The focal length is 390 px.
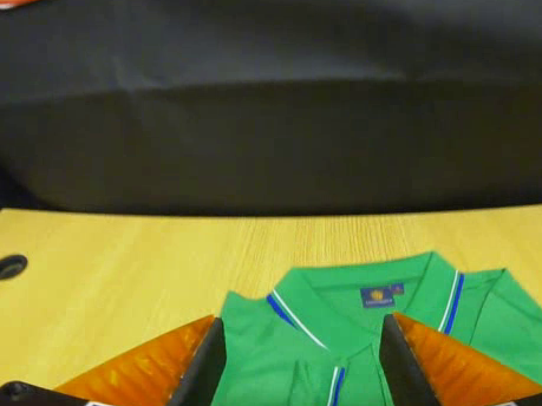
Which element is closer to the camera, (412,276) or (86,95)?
(412,276)

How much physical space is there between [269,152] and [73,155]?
0.267m

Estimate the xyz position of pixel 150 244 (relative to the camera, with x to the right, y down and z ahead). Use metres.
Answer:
(-0.140, 0.056, 0.420)

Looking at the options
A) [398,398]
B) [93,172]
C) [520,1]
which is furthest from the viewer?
[93,172]

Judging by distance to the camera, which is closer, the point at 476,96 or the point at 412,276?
the point at 412,276

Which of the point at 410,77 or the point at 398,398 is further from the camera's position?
the point at 410,77

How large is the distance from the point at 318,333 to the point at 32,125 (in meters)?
0.460

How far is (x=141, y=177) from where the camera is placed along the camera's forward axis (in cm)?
46.3

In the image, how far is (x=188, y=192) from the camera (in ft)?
1.533

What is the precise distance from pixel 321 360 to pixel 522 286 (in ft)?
0.658

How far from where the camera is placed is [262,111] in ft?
1.303

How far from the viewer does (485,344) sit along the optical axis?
0.238 meters

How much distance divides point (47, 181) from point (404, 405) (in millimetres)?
545

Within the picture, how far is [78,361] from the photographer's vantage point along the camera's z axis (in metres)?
0.260

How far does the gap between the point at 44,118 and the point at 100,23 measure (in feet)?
0.537

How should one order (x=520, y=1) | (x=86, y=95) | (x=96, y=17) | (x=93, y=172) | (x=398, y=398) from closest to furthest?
(x=398, y=398) → (x=520, y=1) → (x=96, y=17) → (x=86, y=95) → (x=93, y=172)

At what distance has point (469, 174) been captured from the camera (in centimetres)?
41.6

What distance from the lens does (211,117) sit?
408mm

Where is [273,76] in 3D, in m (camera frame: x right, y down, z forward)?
(0.000, -0.150, 0.375)

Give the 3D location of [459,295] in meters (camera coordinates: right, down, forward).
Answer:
(0.159, 0.094, 0.286)

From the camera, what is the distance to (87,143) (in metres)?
0.444

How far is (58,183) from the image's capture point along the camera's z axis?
1.596 ft

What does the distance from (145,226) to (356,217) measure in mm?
259
